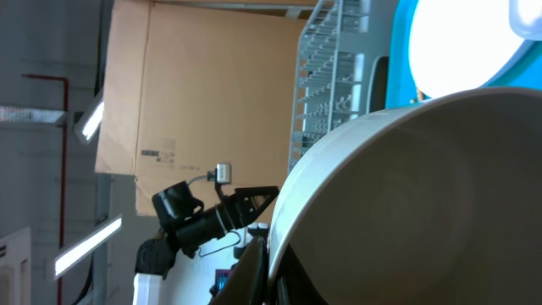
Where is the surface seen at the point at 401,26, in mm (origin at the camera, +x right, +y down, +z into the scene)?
(215, -201, 440)

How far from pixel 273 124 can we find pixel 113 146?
0.663m

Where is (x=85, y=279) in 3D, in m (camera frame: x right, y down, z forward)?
(-2.282, 1.588, 3.382)

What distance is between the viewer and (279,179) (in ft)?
3.830

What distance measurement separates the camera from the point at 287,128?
1.160m

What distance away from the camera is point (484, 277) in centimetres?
12.5

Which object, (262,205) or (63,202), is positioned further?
(63,202)

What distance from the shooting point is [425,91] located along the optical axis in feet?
1.143

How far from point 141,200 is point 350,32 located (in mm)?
1033

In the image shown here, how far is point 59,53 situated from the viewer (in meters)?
3.029

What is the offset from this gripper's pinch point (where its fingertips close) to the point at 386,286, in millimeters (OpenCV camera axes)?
(57, 31, 37)

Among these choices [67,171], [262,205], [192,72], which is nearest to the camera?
[262,205]

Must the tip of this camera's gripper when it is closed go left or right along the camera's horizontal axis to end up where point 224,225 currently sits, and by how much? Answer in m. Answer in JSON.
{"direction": "left", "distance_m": 0.081}

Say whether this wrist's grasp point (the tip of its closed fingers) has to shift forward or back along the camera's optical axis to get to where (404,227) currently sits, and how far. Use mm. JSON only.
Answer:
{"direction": "forward", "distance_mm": 34}

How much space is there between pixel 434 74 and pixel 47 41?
3878 mm

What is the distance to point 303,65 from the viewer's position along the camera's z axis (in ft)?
2.968

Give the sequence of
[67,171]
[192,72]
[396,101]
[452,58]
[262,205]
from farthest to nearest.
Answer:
[67,171]
[192,72]
[262,205]
[396,101]
[452,58]

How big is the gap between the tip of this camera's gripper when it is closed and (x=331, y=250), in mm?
44

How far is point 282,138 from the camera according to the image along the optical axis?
1.159 metres

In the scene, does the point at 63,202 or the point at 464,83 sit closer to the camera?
the point at 464,83

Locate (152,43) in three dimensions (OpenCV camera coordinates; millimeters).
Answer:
(-469, -434, 1099)

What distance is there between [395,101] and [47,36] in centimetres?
381.8

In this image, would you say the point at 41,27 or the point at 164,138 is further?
the point at 41,27

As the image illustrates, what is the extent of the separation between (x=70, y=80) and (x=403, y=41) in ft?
12.118

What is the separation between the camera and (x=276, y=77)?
3.763 feet

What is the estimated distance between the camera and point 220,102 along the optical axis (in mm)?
1136

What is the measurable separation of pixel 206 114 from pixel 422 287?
1.077 meters
